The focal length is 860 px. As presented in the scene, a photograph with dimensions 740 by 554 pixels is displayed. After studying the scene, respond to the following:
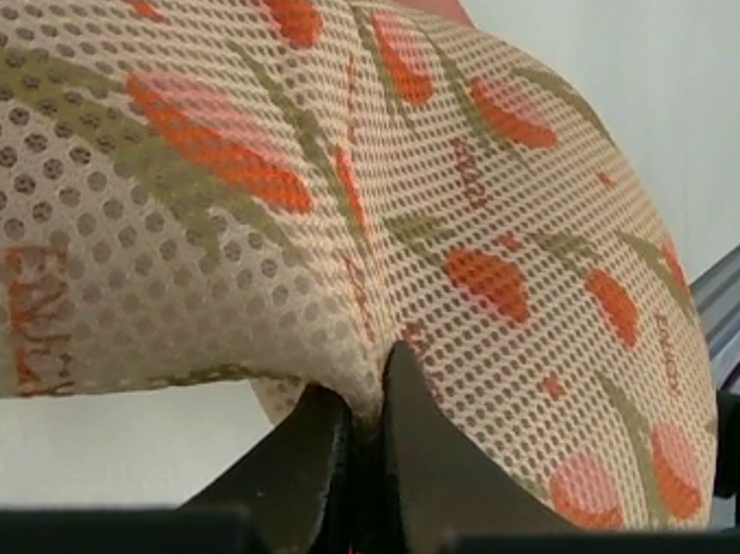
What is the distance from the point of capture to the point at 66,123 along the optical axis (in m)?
0.11

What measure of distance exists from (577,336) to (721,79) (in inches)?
19.25

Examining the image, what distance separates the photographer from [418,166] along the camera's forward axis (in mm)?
179

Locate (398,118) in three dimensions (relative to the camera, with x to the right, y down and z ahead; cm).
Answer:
(0.6, -3.3, 17.9)

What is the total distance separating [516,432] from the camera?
0.16 meters

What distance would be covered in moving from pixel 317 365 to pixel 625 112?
16.51 inches

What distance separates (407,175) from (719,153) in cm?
50.8

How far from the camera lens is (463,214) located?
181 mm

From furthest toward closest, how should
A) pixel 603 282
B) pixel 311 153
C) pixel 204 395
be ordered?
pixel 204 395 > pixel 603 282 > pixel 311 153

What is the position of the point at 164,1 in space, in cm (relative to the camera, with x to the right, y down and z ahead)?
(-3.2, -4.3, 13.2)

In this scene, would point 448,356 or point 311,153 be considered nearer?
point 311,153

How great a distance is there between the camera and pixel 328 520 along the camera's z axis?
0.08m

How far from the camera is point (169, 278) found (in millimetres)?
110

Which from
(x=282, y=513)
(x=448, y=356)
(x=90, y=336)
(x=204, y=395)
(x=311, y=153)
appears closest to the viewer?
(x=282, y=513)

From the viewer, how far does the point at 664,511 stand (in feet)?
0.60

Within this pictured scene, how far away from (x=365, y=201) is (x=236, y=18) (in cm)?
4.1

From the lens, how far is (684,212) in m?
0.58

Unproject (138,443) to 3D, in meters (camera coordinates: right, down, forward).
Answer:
(-0.070, 0.050, 0.260)

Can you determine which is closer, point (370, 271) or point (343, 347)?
point (343, 347)

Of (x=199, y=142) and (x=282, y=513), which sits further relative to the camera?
(x=199, y=142)

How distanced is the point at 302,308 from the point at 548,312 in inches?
3.21

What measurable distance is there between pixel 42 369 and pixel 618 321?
0.13 m

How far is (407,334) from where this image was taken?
0.508 feet
